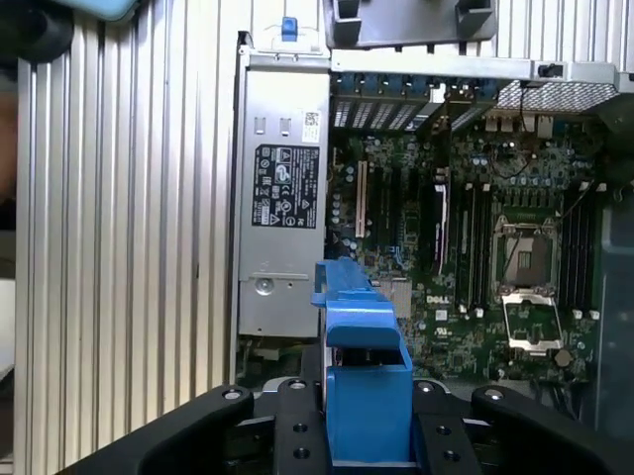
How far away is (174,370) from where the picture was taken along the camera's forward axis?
0.49 m

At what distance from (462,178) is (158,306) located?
15.78 inches

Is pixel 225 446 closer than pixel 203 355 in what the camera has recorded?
Yes

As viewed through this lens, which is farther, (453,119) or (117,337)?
(117,337)

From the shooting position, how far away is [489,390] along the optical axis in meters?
0.12

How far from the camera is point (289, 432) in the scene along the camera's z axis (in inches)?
3.67

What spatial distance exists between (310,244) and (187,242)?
234 mm

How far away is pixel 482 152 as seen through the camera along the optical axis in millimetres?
461

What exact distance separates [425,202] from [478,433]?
1.176 feet

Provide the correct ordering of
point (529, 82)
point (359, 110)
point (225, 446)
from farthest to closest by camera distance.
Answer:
point (359, 110)
point (529, 82)
point (225, 446)

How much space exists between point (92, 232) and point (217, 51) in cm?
27.1

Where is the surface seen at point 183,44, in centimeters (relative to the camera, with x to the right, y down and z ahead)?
(-16.3, -24.5, 47.8)

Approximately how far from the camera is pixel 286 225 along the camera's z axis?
1.025 feet

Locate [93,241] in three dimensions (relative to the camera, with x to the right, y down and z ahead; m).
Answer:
(-0.278, -0.001, 0.487)

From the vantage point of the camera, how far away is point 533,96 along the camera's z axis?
1.184 feet

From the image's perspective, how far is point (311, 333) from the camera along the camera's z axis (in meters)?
0.32

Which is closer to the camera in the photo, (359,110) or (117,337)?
(359,110)

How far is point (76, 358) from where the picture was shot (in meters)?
0.49

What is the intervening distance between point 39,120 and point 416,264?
1.636 feet

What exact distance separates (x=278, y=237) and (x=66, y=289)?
343 millimetres

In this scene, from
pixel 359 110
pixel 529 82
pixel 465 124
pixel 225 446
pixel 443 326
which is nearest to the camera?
pixel 225 446

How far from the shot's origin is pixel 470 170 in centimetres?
46.1

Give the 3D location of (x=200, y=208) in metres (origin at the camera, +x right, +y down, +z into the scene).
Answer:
(-0.144, -0.043, 0.487)
